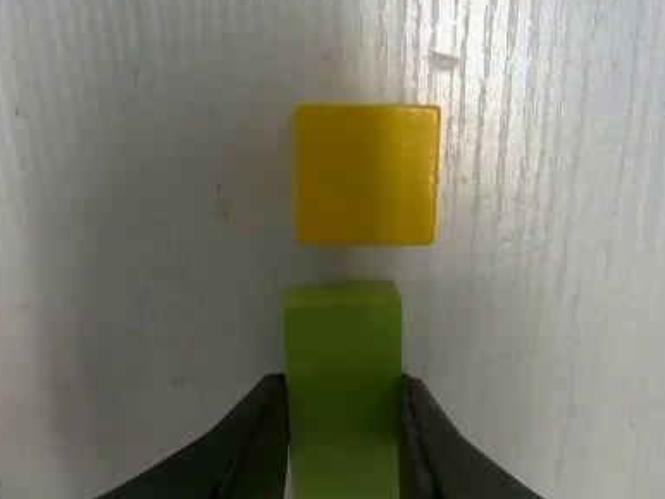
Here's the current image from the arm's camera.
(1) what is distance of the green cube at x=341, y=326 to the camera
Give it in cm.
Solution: 13.7 cm.
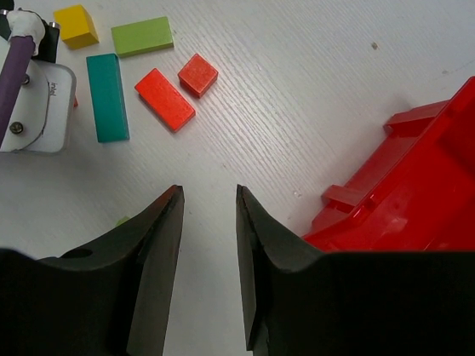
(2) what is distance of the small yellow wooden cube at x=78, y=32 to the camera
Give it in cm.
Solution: 27.4 cm.
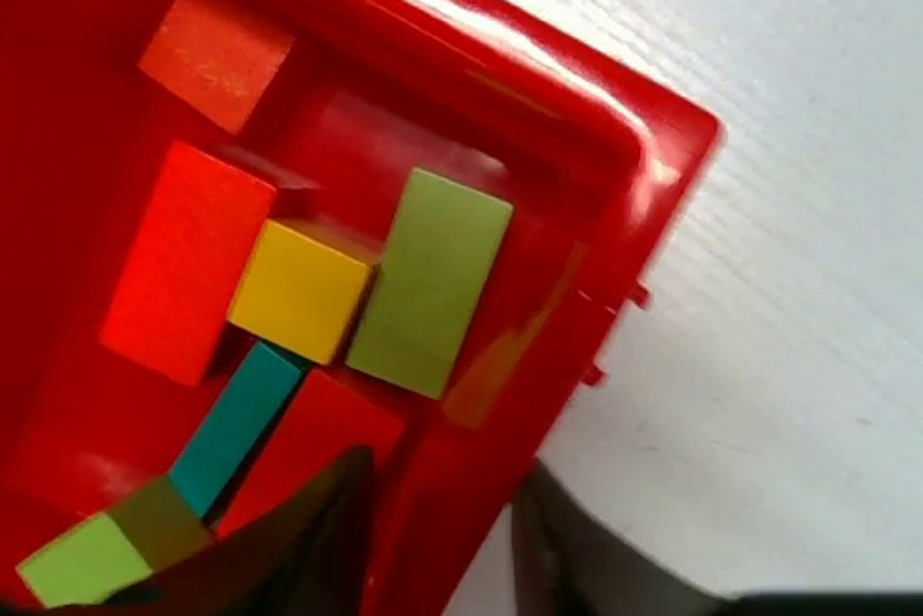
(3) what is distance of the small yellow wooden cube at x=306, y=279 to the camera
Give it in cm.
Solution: 16.2 cm.
